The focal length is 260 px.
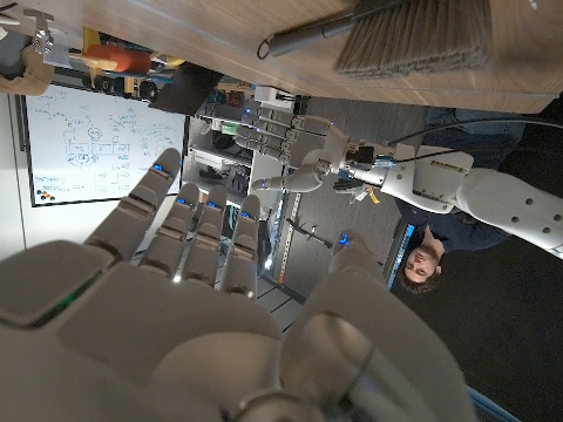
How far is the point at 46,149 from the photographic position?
5.169 feet

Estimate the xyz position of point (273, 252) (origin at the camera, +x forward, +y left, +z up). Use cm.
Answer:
(265.5, 9.4, -39.5)

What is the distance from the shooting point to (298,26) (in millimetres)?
352

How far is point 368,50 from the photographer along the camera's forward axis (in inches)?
10.10

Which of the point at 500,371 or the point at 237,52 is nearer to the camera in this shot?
the point at 237,52

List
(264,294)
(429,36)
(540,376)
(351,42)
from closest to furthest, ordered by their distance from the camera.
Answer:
(429,36), (351,42), (540,376), (264,294)

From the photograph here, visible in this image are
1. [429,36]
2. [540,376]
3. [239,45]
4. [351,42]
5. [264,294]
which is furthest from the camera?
[264,294]

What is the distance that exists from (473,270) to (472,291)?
0.138 meters

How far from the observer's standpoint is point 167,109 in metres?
0.840

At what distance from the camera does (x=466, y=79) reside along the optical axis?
489 millimetres

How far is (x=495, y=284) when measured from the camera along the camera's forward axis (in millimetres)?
1885

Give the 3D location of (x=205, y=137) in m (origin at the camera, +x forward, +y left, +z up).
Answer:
(2.574, 0.780, 0.688)

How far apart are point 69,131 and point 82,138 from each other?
8.6 cm

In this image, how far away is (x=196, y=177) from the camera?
8.550ft

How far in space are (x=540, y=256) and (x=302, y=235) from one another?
4.966 ft

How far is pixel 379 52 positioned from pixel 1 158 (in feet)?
7.825

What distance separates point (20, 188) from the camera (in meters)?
1.656

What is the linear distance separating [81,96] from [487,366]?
128.75 inches

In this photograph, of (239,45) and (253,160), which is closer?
(239,45)

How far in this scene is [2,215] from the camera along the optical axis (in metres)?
1.627

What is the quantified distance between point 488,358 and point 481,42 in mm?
2406

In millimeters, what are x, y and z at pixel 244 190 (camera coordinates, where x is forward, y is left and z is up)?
(2333, 348, 171)

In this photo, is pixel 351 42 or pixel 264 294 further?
pixel 264 294
